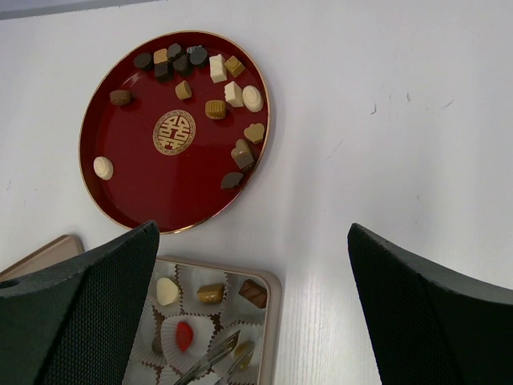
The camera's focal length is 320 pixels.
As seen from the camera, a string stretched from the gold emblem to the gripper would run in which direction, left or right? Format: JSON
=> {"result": "right"}
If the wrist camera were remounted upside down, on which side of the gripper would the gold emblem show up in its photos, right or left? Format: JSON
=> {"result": "right"}
